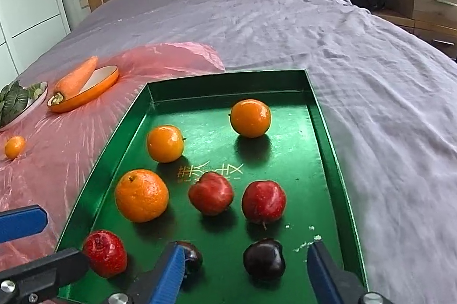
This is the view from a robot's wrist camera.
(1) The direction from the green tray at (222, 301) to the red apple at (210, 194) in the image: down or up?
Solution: Up.
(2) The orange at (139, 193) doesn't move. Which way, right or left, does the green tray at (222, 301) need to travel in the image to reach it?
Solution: Left.
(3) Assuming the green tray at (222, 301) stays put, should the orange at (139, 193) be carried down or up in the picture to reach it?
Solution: Down.
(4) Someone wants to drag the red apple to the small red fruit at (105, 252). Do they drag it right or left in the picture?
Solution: Left.
